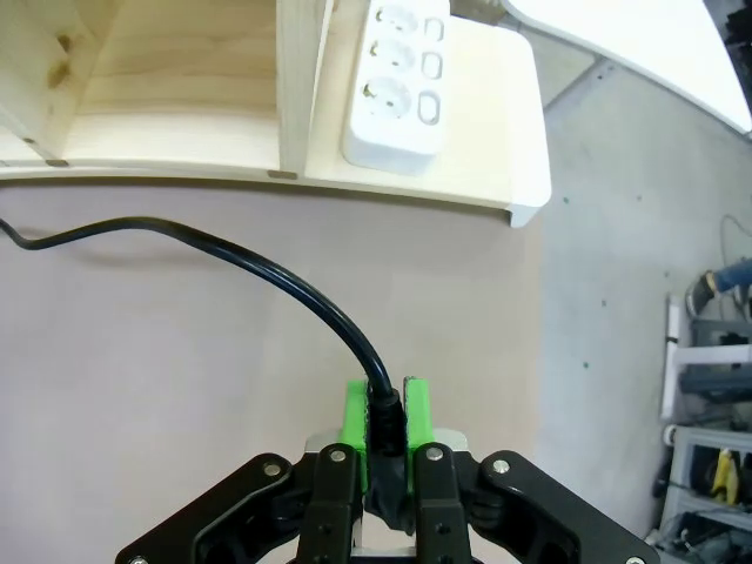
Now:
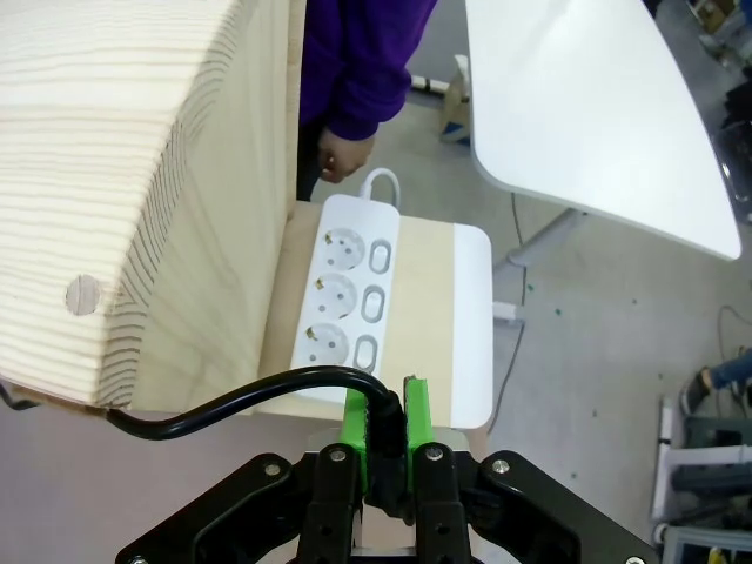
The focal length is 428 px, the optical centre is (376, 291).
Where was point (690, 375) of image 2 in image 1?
[695, 277]
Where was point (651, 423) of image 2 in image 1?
[659, 320]
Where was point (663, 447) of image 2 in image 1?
[671, 345]
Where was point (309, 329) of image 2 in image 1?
[366, 87]
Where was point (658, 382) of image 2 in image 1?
[664, 280]
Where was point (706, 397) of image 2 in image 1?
[711, 301]
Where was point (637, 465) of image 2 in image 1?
[646, 362]
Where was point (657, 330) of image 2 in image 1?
[662, 229]
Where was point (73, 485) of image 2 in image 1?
[80, 312]
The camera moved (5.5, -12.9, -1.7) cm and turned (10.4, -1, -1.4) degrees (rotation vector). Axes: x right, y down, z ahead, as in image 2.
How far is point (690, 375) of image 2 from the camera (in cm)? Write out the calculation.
In image 1: (695, 277)
Lens distortion: too large to triangulate
Depth by eye ≈ 156.6 cm
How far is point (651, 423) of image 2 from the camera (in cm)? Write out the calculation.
In image 1: (659, 320)
Lens distortion: too large to triangulate
Depth by eye ≈ 145.6 cm
